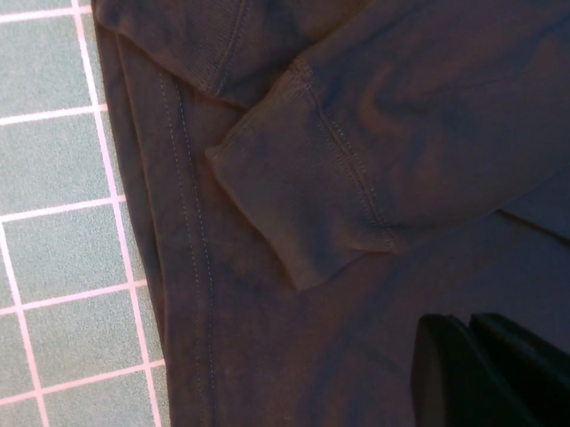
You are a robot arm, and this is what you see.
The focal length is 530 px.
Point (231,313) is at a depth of 25.0cm.
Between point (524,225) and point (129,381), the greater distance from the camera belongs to point (524,225).
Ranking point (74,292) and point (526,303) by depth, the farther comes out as point (526,303).
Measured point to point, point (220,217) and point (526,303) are 17.1cm apart.
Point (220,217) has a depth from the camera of 24.2cm.
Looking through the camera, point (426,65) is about 24.9cm away.
